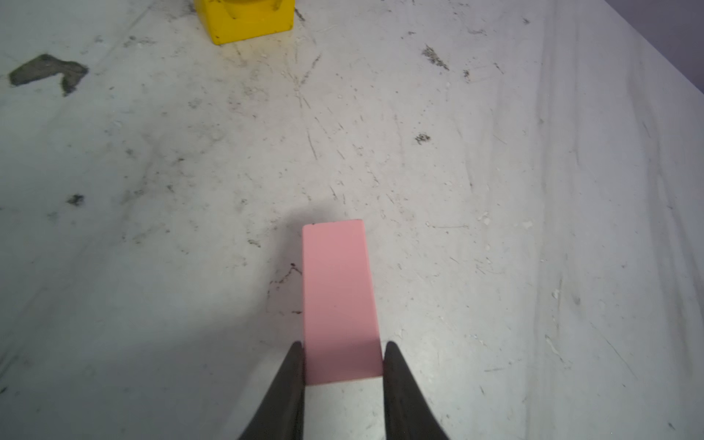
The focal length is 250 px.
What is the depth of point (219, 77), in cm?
15.7
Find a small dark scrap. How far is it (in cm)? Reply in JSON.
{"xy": [77, 199], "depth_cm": 11.8}
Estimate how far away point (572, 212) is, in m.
0.198
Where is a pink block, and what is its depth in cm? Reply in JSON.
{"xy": [341, 324], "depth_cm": 9.3}
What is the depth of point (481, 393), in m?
0.136
